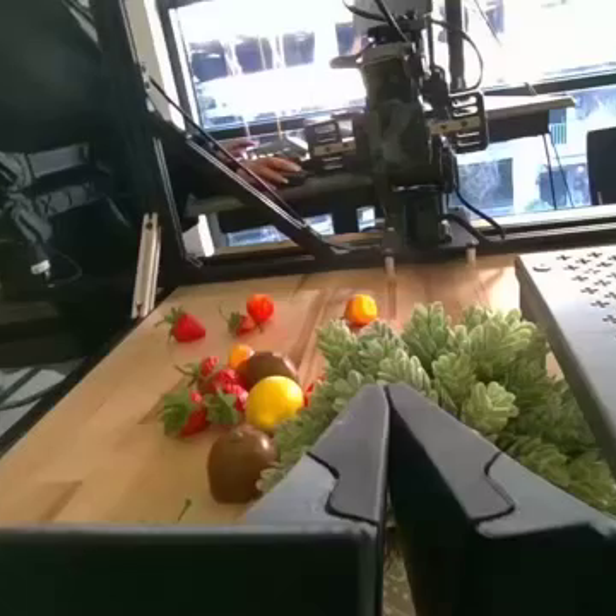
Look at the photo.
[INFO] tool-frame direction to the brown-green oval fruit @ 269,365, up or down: down
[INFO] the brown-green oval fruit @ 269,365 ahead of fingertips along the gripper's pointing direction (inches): 12.9
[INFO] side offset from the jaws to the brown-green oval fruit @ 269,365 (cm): 7.1 to the left
